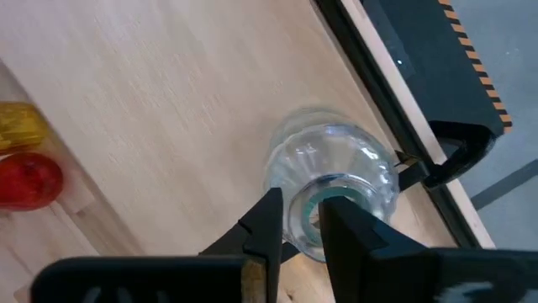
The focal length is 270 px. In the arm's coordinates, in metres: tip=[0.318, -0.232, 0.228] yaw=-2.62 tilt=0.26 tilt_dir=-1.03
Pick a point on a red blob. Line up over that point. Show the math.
Red blob: pixel (30, 172)
Spot straight below the gripper: (300, 199)
Error right in the picture ~ -0.292 m
Error up in the picture ~ -0.025 m (measured parallel to the ground, though from here the point appears above the landing spot)
Picture right, in the arm's axes = (cos(yaw), sin(yaw)) = (cos(-2.62), sin(-2.62)) = (-0.867, -0.498)
Picture up, in the arm's axes = (-sin(yaw), cos(yaw)) = (0.498, -0.867)
Move = error right * picture right + error up * picture up = -0.292 * (-0.867, -0.498) + (-0.025) * (0.498, -0.867) = (0.241, 0.167) m
Goal = tip + move = (0.318, -0.232) + (0.241, 0.167) = (0.559, -0.065) m
Distance to move = sqrt(0.241**2 + 0.167**2) = 0.293 m
Lined up to begin with (within 0.02 m)? 0.293 >= 0.02, so no
